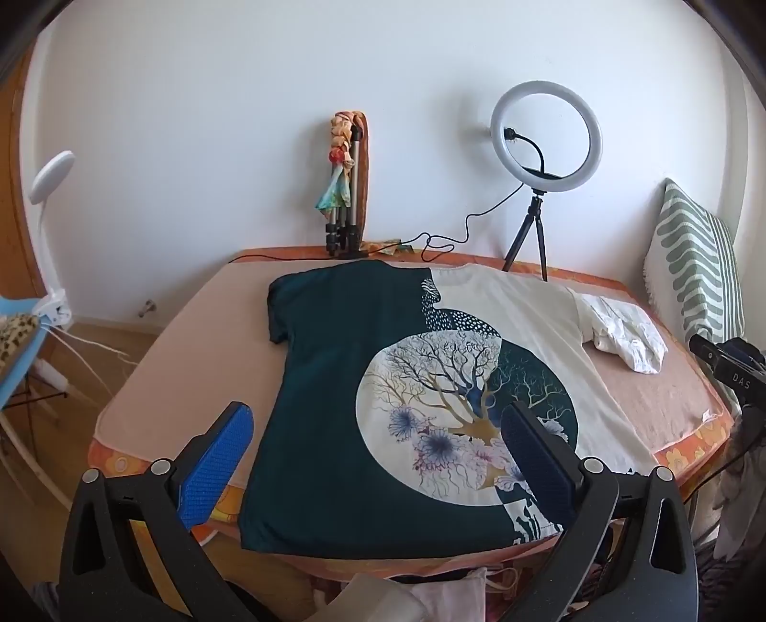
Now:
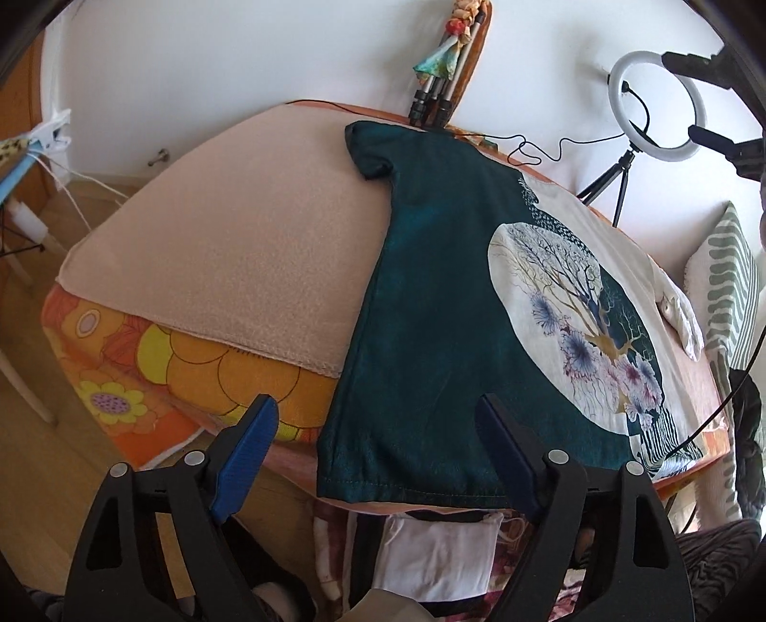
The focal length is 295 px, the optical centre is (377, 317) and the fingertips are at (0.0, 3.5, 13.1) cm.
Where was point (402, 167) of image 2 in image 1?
[299, 326]
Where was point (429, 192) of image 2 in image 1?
[320, 342]
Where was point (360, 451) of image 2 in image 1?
[257, 527]
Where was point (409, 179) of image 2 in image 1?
[305, 335]
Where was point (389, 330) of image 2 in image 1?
[272, 462]
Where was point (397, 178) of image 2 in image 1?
[292, 341]
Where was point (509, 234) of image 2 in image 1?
[388, 357]
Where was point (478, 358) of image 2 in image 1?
[331, 471]
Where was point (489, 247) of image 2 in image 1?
[362, 379]
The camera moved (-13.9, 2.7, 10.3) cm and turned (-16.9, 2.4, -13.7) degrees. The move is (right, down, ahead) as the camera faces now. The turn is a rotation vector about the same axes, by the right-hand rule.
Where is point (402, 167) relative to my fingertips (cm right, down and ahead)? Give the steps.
In image 1: (299, 326)
Lens distortion: small
Corrected for the turn = (299, 326) rotated by (16.9, -2.4, 13.7) degrees = (293, 216)
Parallax in x = 293 − 402 = -109 px
Pixels from centre = 293 − 377 = -84 px
Depth = (focal length × move right − pixels from centre × move ahead) / parallax = (295 × (-13.9) − (-84) × 10.3) / (-109) = (-4100.5 − (-865.2)) / (-109) = -3235.3 / (-109) = 29.7 cm
Right of the camera ≈ 2.8 cm
Down from the camera ≈ -16.7 cm
From the fingertips = (right, down, depth) − fingertips = (2.8, -16.7, 29.7) − (0.0, 3.5, 13.1) = (2.8, -20.2, 16.6) cm
Between the fingers? no
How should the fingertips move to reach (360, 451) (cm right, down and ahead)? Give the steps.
In image 1: (257, 527)
Lens distortion: too large to triangulate
Depth by eye ≈ 12.4 cm
Right of the camera ≈ -0.8 cm
Down from the camera ≈ 6.1 cm
From the fingertips = (right, down, depth) − fingertips = (-0.8, 6.1, 12.4) − (0.0, 3.5, 13.1) = (-0.8, 2.6, -0.7) cm
Between the fingers? no
